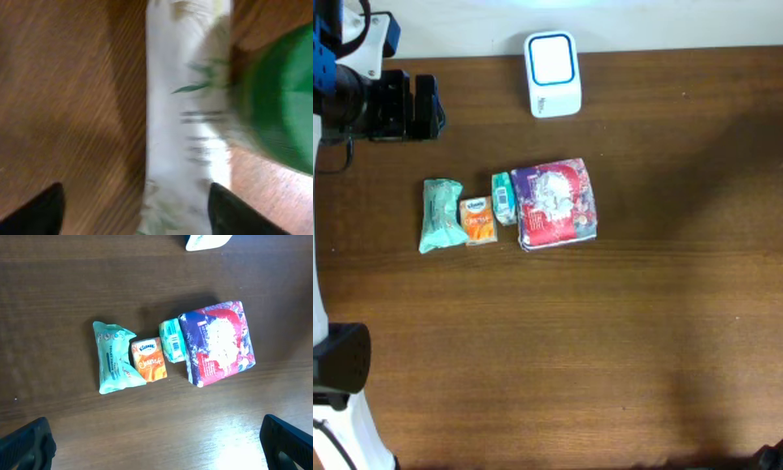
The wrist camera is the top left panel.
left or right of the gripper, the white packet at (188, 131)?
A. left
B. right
B. right

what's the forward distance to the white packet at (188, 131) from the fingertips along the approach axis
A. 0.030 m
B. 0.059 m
A. 0.030 m

